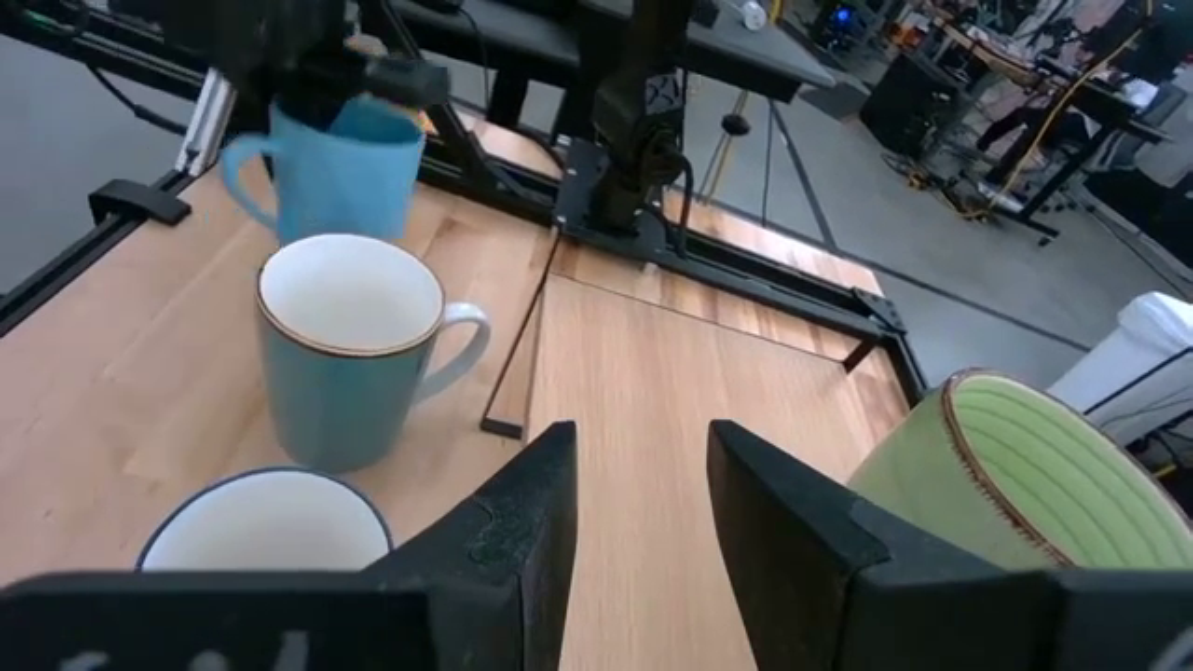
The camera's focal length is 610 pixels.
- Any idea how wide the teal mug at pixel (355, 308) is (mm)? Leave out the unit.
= 116
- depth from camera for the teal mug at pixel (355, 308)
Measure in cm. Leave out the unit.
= 31.1
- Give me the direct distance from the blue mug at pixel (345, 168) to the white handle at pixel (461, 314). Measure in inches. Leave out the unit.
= 4.3
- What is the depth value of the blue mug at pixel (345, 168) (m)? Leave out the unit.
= 0.355
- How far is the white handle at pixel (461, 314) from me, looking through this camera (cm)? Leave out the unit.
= 35.9
